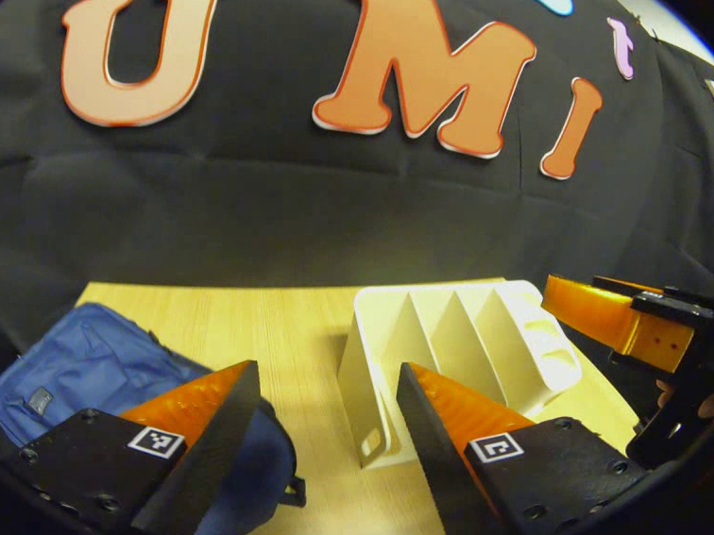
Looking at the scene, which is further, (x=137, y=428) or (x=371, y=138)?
(x=371, y=138)

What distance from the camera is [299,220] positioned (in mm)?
530

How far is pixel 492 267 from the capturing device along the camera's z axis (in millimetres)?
799

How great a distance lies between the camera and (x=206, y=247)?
520 mm

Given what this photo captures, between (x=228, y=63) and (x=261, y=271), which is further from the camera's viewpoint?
(x=261, y=271)

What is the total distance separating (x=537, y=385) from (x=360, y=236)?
448 millimetres

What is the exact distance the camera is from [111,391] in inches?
10.43

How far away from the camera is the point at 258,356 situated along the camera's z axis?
0.50 m

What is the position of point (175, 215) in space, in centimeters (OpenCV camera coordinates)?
(-31.7, -10.1, 45.2)

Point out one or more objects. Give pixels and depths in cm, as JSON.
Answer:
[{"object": "wooden table", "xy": [280, 327], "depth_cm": 56.4}, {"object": "blue schoolbag", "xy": [87, 370], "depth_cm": 26.8}, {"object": "white bookshelf", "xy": [460, 346], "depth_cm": 44.2}]

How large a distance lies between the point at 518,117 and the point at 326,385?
0.67 meters

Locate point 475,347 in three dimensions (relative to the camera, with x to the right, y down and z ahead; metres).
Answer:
(0.176, 0.135, 0.407)

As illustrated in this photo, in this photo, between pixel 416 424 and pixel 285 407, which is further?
pixel 285 407

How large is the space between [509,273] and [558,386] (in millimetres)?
543

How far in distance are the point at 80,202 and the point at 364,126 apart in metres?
0.53

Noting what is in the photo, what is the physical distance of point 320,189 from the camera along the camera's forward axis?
49.1 cm

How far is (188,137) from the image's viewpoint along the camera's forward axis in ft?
1.18

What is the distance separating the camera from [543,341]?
16.62 inches
